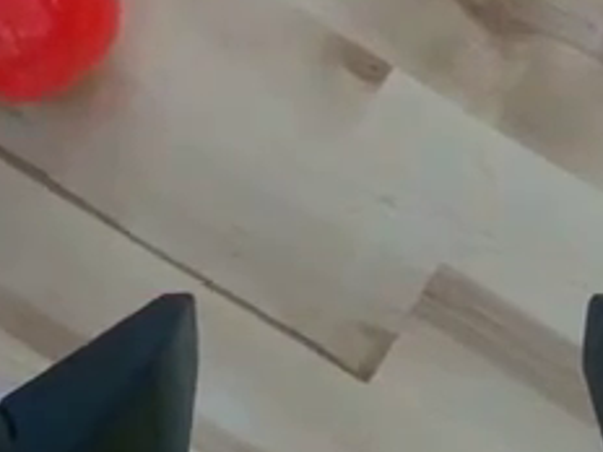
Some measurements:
- Tell me how far into the scene pixel [152, 206] sits, measured from the camera. Report lengths in centimeters. Roughly is fine. Tell me briefly.
- Its depth is about 26 cm.
- What distance separates pixel [422, 354] from pixel [152, 206]? Report lengths in centimeters. Roughly is fine. Tell me briefly.
- Looks like 9 cm.
- What distance separates pixel [81, 248] from the camera? Report lengths in centimeters. Roughly is fine. Tell me briefly.
- Roughly 26 cm from the viewpoint.
- Pixel [463, 219] vs pixel [24, 3]: is the first one farther from the camera? Reply YES or NO.
- YES
- How do pixel [92, 237] and pixel [115, 424] compare, which is closer to the camera? Tell me briefly.
- That's pixel [115, 424].
- From this vantage point, how far off is pixel [422, 354]? Report lengths in centimeters. Roughly is fine. Tell me briefly.
- Pixel [422, 354] sits about 26 cm away.
